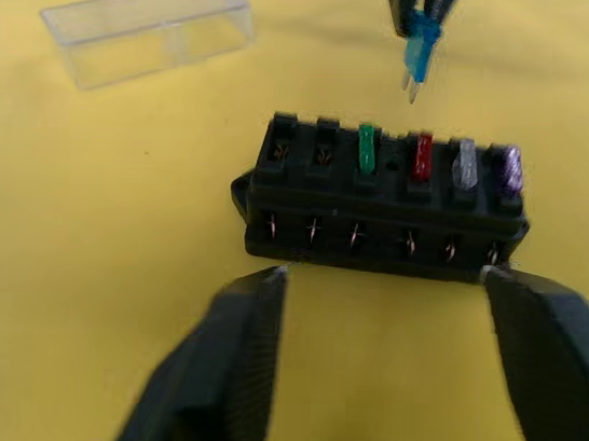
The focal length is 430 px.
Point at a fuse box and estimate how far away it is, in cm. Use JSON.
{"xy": [383, 210], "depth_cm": 13.6}
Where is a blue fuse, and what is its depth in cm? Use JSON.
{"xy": [421, 38], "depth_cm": 11.1}
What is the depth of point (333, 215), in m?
0.14
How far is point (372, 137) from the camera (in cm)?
14.2
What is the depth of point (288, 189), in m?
0.14
